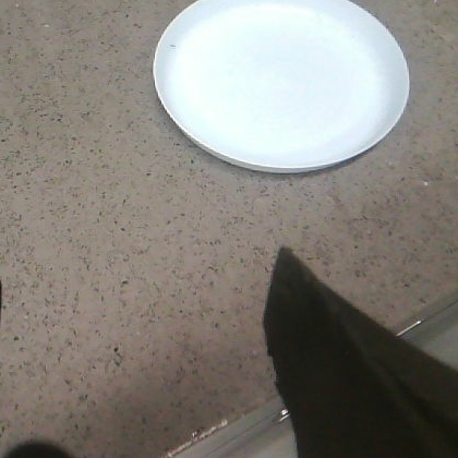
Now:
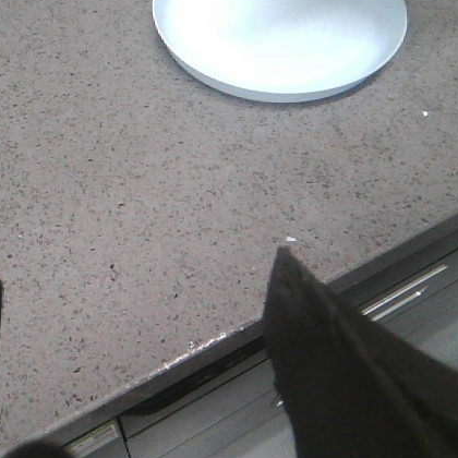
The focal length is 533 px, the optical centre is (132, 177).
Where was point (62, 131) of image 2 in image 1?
[66, 202]
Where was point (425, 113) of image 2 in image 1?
[426, 183]
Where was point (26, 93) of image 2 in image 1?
[29, 160]
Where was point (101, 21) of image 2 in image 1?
[103, 79]
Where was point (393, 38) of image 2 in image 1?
[394, 105]
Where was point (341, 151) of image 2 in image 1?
[341, 224]
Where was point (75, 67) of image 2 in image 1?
[77, 130]
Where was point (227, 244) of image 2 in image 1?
[229, 327]
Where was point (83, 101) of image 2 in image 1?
[85, 169]
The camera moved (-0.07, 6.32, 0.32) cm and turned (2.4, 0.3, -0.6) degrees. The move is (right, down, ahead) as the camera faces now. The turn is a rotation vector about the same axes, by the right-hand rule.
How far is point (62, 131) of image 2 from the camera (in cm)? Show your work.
Match in image 1: (66, 202)
Lens distortion: small
Without the rotation = (66, 202) rotated by (-2.4, -0.3, 0.6) degrees = (63, 224)
Disparity in y = 224 − 131 = 93 px
Pixels from centre = 224 − 177 = 47 px
Depth = (focal length × move down − pixels from centre × move ahead) / disparity = (533 × 6.32 − 47 × 0.32) / 93 = (3368.56 − 15.04) / 93 = 3353.52 / 93 = 36.1 cm
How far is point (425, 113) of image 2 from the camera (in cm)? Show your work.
Match in image 1: (426, 183)
Lens distortion: small
Without the rotation = (426, 183) rotated by (-2.4, -0.3, 0.6) degrees = (423, 208)
Disparity in y = 208 − 113 = 95 px
Pixels from centre = 208 − 177 = 31 px
Depth = (focal length × move down − pixels from centre × move ahead) / disparity = (533 × 6.32 − 31 × 0.32) / 95 = (3368.56 − 9.92) / 95 = 3358.64 / 95 = 35.4 cm
